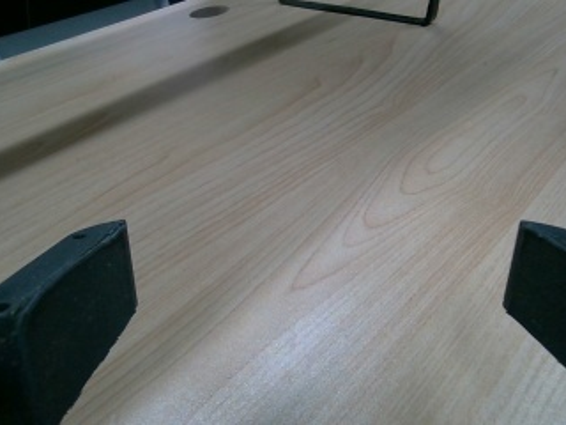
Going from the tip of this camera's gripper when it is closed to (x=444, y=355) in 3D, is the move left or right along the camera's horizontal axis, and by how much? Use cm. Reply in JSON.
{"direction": "right", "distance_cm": 4.4}

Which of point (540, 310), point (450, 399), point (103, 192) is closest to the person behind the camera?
point (540, 310)

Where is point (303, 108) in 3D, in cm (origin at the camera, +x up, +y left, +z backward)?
(7.0, -1.4, -26.0)

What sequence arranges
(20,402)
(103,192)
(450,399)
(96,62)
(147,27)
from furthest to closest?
1. (147,27)
2. (96,62)
3. (103,192)
4. (450,399)
5. (20,402)

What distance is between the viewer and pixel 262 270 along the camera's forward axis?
16.0 cm

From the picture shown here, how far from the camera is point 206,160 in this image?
227mm

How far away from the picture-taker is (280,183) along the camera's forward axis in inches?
7.98

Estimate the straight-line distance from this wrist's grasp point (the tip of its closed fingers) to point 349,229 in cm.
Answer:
6.3

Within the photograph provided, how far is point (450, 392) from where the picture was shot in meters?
0.12

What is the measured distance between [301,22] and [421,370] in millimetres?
375

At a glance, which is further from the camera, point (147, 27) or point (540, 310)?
point (147, 27)

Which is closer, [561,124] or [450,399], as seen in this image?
[450,399]

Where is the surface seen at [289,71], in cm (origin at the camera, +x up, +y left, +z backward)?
(11.3, -0.5, -31.0)

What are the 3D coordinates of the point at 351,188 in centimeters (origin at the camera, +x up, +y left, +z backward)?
(1.2, -3.4, -19.3)

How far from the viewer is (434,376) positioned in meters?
0.12

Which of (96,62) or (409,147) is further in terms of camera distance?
(96,62)

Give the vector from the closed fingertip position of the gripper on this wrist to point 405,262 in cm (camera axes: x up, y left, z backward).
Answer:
(-1.3, -4.1, -4.2)

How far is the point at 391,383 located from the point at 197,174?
14.7 centimetres

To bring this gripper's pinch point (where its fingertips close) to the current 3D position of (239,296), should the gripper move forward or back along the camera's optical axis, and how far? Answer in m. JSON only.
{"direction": "forward", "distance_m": 0.038}

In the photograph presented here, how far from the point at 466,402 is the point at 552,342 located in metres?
0.05

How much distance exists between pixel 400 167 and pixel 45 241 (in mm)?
183

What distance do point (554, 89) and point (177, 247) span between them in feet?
0.82

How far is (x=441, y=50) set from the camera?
30.8 cm

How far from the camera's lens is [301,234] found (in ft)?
0.57

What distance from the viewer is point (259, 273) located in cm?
15.9

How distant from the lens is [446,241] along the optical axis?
16.1 centimetres
